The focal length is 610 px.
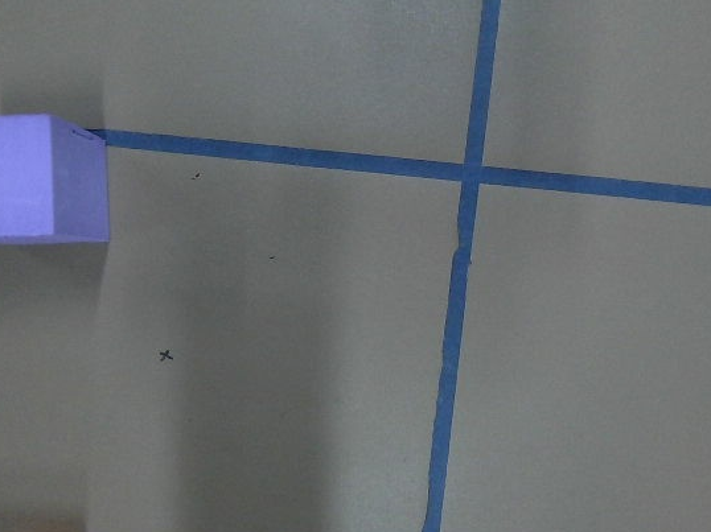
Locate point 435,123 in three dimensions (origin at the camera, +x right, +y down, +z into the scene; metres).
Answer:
(0.046, -0.082, 0.353)

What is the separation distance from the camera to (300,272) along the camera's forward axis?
0.356 meters

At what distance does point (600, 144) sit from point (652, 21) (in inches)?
2.95

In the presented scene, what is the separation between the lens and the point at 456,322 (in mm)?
351

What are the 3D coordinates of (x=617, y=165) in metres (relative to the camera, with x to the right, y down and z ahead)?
(0.149, -0.057, 0.347)

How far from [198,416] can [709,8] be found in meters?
0.374

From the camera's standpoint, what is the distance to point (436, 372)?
0.351 meters

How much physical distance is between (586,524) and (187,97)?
0.339 meters

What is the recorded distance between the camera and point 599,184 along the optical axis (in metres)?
0.347

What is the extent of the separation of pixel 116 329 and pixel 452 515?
224 millimetres

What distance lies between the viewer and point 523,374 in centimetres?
34.9

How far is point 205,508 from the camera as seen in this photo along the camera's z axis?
1.170ft

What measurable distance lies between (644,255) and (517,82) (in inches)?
4.82

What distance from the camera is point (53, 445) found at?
1.186ft

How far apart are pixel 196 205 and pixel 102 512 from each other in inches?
7.50

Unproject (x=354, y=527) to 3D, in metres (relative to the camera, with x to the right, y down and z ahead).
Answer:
(0.000, 0.153, 0.352)

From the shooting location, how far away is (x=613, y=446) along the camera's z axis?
34.6 cm

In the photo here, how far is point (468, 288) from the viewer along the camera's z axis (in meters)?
0.351
